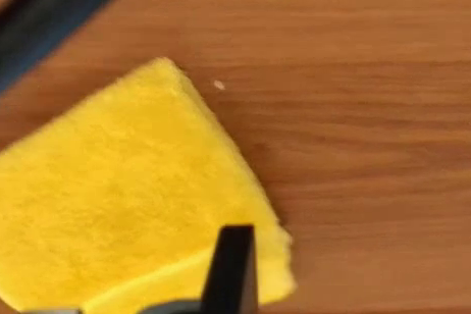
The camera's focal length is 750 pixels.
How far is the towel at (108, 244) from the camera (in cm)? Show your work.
True size ≈ 17.5 cm
Edge pixels: (10, 305), (244, 161)
Apparent size = √((244 - 10)² + (305 - 161)²) = 275 px
Distance from the camera = focal length · true size / apparent size = 750 · 17.5 / 275 = 47.7 cm
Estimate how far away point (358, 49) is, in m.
0.472
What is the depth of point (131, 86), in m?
0.443
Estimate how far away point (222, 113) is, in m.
0.479
